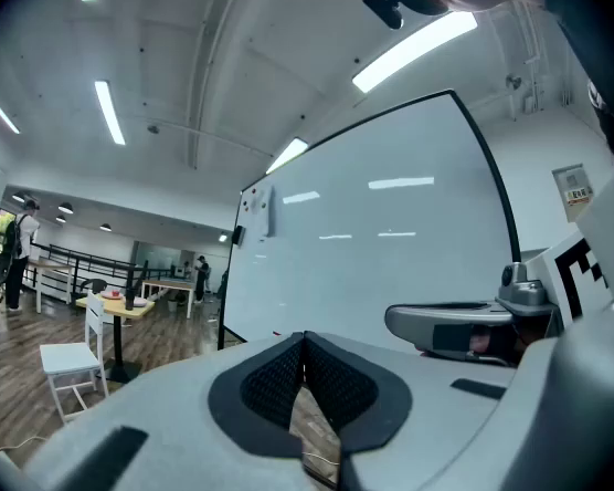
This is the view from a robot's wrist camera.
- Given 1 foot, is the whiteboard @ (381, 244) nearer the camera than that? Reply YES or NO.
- NO
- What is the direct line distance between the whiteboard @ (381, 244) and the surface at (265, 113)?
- Straight line: 8.9 feet.
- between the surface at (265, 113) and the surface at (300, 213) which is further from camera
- The surface at (265, 113) lies farther out.
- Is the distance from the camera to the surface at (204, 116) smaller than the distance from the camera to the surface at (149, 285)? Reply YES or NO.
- YES
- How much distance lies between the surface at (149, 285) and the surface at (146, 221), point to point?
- Around 5.8 feet, point to point.
